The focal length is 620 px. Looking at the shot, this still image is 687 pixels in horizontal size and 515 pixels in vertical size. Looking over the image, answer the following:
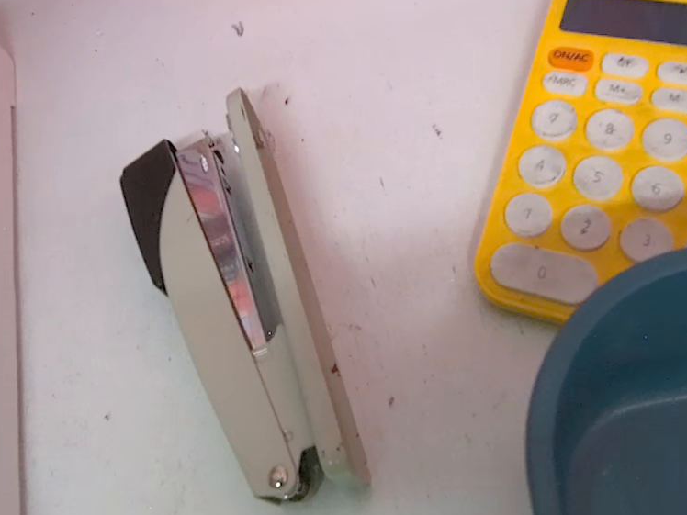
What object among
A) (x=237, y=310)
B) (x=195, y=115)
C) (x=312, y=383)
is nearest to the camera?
(x=312, y=383)

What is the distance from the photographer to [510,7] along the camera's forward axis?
0.293m

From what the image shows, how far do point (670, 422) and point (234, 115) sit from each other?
0.183m

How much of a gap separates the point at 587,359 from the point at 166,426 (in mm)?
149

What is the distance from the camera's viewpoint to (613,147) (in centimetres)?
23.0

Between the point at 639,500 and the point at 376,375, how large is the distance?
89mm

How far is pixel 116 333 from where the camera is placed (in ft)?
0.816

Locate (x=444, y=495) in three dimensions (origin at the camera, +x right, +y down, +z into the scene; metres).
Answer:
(0.032, 0.072, 0.199)

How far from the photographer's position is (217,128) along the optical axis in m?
0.290

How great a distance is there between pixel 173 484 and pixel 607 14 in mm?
241

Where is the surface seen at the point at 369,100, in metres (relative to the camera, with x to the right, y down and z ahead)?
(0.011, -0.066, 0.281)

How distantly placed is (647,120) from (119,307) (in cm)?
21.7

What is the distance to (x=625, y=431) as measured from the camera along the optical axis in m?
0.192

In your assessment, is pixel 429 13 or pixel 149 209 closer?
pixel 149 209

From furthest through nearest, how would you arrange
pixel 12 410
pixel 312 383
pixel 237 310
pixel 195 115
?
pixel 195 115 > pixel 12 410 > pixel 237 310 > pixel 312 383

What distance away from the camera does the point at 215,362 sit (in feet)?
0.678

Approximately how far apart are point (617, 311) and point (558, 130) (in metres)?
0.103

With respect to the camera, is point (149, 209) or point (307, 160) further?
point (307, 160)

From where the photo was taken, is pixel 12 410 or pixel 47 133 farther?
pixel 47 133

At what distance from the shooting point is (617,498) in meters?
0.185

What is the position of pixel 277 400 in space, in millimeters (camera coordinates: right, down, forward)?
(-22, 43, 196)

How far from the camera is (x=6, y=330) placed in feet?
0.826

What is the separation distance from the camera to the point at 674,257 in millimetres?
152
